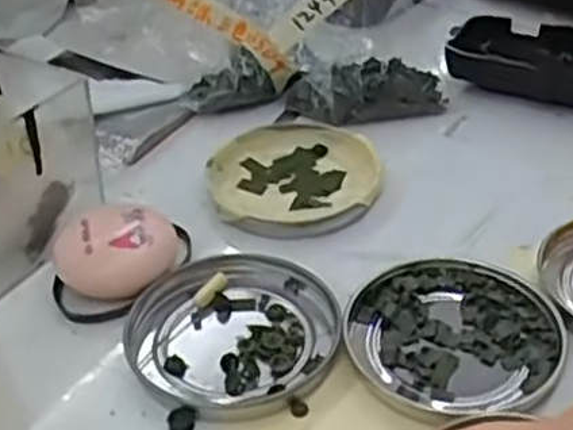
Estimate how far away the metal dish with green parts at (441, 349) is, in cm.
34.0
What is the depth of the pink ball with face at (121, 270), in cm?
36.6
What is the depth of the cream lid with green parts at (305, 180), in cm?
42.3
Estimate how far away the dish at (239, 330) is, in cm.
34.4
